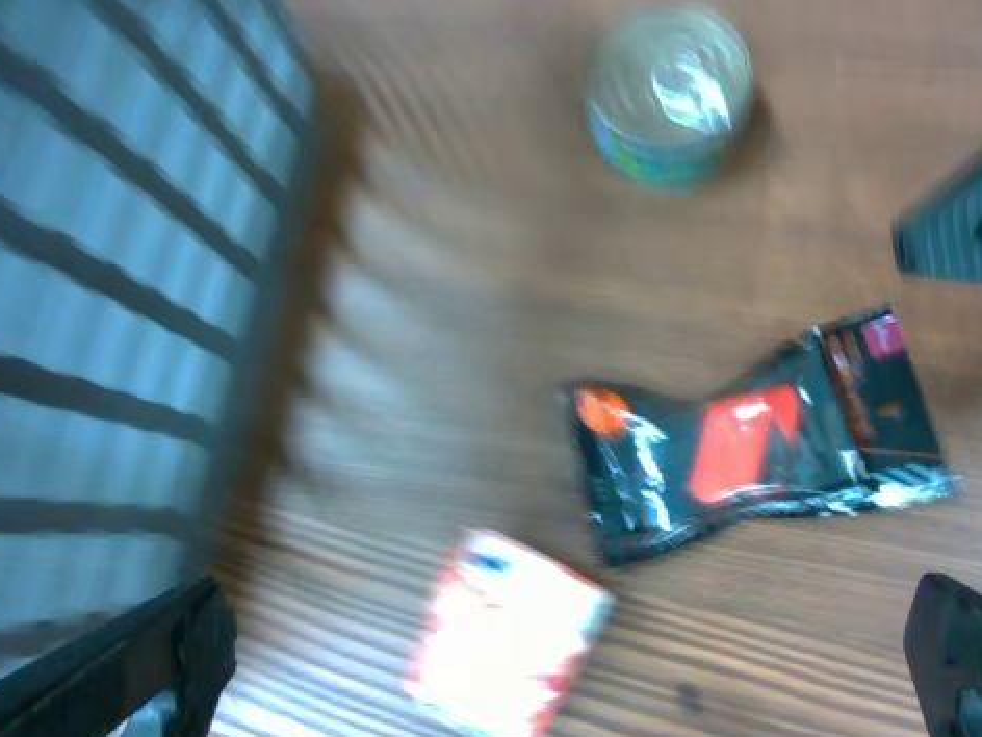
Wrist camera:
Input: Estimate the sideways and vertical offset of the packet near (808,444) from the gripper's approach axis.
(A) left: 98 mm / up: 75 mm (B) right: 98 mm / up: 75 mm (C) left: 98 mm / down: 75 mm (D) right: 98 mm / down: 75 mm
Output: (D)
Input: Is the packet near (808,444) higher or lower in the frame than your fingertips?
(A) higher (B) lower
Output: (A)
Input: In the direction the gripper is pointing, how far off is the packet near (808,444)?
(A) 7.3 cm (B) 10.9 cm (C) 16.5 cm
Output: (C)
